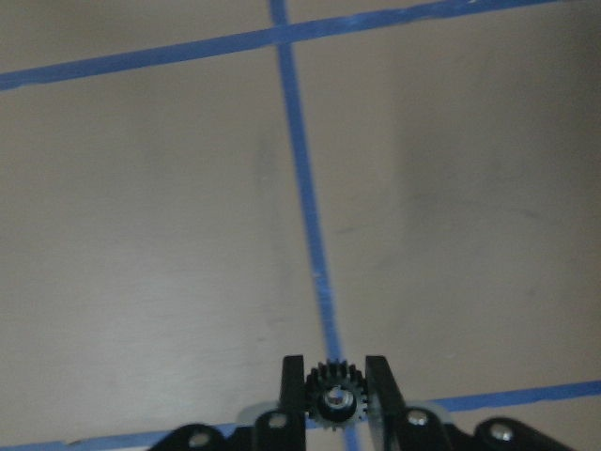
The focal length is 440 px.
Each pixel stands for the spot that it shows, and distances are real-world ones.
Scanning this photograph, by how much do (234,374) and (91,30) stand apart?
22.6cm

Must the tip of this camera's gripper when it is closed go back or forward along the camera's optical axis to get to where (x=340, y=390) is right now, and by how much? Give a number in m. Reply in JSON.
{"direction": "back", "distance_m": 0.024}

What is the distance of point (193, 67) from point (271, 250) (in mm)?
118

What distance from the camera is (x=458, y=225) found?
0.854ft

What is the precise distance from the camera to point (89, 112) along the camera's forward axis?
0.262 m

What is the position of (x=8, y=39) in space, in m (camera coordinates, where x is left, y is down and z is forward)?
(0.176, -0.111, 0.259)

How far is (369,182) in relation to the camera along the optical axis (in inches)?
10.22

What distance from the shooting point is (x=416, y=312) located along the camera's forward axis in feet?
0.878

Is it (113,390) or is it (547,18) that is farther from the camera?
(113,390)

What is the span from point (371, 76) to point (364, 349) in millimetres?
164

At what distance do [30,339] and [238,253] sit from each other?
0.484ft

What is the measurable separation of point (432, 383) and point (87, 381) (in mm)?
220

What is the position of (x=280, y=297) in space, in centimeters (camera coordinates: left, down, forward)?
(1.4, 4.4, 27.0)

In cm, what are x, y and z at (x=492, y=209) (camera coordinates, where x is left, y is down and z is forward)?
(-11.2, -0.9, 25.8)

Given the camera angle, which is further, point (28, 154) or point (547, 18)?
point (28, 154)

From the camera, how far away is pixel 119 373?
0.921 feet

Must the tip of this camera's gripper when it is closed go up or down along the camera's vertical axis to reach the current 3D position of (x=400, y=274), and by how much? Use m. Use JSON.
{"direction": "up", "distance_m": 0.028}

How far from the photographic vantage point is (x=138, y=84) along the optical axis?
259 millimetres

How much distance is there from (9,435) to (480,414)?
0.308m

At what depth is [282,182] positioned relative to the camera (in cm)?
26.2

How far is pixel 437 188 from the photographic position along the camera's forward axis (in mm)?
258

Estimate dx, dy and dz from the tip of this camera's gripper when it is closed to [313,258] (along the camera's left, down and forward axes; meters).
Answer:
(0.005, -0.037, 0.106)

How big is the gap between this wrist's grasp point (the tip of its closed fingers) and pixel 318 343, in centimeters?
11.3

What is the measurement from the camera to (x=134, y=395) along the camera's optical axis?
0.282 metres
